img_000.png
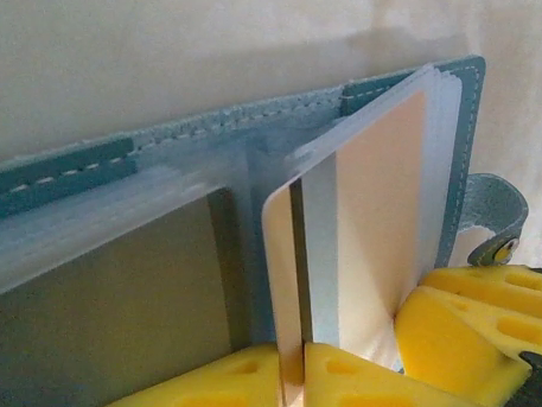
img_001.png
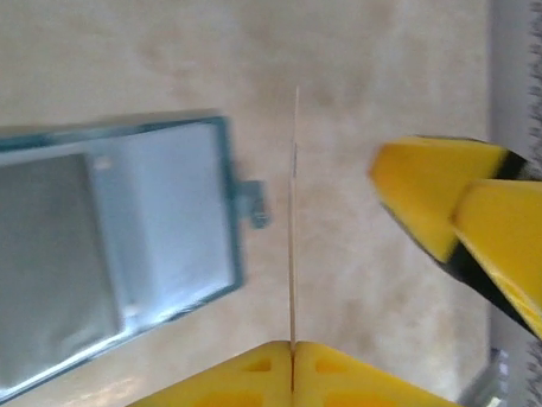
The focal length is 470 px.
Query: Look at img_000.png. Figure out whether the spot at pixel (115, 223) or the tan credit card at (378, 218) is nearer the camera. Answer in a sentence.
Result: The spot at pixel (115, 223) is nearer.
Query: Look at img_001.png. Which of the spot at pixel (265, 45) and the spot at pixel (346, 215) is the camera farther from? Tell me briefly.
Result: Looks like the spot at pixel (346, 215).
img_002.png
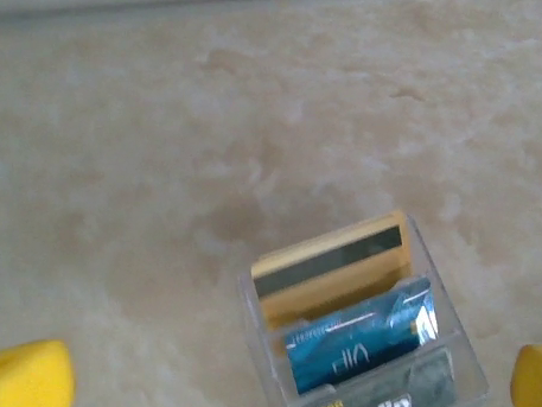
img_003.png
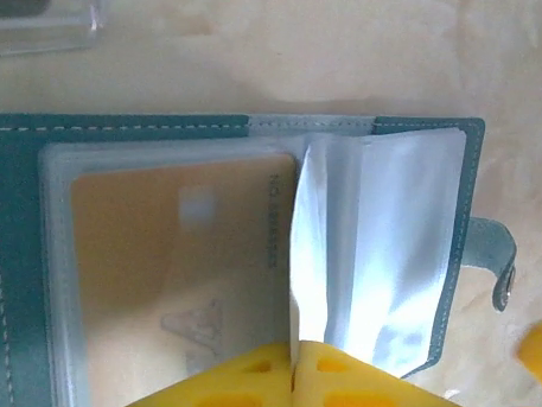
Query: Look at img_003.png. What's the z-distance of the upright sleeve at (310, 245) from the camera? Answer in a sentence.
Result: The upright sleeve at (310, 245) sits about 0.125 m away.
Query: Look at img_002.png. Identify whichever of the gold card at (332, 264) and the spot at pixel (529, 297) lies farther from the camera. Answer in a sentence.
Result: The spot at pixel (529, 297) lies farther out.
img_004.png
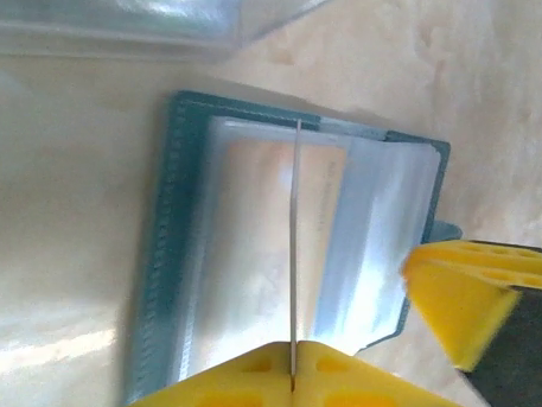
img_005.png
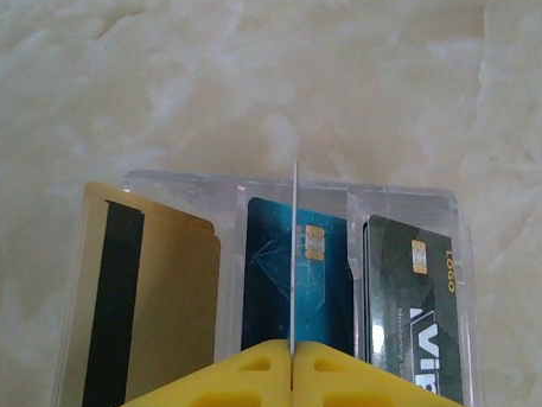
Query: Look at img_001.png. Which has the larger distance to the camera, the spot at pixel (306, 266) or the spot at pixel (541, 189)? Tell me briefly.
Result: the spot at pixel (306, 266)
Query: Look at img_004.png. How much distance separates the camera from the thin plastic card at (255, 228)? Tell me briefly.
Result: Roughly 0.142 m.
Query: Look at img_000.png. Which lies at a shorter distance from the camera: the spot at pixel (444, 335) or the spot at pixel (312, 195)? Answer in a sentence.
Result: The closer one is the spot at pixel (312, 195).
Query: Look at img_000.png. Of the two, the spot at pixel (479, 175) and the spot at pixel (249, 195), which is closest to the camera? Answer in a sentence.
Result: Pretty sure it's the spot at pixel (249, 195).
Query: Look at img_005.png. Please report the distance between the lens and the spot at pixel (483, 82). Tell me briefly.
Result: 0.203 m from the camera.
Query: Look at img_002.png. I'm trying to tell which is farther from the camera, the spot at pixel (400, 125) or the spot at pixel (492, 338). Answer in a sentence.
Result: The spot at pixel (400, 125) is deeper.
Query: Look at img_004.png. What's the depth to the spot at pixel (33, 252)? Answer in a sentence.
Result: It's roughly 0.109 m from the lens.
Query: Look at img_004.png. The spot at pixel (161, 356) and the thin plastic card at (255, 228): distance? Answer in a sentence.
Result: They're about 0.045 m apart.
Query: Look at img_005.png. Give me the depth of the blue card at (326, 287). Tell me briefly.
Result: 0.146 m.
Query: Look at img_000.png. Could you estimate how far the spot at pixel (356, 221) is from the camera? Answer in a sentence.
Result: It's 0.097 m away.
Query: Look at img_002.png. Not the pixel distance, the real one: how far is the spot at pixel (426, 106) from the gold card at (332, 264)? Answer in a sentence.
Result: The distance is about 0.196 m.
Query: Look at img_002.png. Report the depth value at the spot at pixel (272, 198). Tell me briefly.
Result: 0.330 m from the camera.
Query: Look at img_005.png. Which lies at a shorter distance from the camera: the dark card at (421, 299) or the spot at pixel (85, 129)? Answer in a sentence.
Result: The nearer one is the dark card at (421, 299).
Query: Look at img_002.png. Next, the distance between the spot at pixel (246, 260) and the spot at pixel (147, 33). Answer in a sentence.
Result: I'd say 0.219 m.
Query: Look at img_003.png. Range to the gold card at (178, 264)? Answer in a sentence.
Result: The gold card at (178, 264) sits about 0.110 m away.
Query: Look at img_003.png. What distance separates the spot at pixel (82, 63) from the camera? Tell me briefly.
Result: 0.095 m from the camera.
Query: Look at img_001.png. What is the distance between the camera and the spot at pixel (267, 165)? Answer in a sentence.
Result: The depth is 0.305 m.
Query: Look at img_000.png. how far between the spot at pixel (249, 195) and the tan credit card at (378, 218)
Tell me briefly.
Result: roughly 0.038 m
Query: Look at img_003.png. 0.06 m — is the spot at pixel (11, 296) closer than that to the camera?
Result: No
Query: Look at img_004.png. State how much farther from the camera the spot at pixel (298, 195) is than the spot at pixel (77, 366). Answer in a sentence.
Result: I'd say 0.027 m.
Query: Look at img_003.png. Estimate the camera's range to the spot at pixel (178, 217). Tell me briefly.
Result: Roughly 0.108 m from the viewpoint.
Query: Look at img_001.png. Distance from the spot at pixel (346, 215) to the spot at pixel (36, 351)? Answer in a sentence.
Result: It's about 0.247 m.
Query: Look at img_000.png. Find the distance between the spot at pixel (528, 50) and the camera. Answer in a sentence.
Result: I'd estimate 0.158 m.
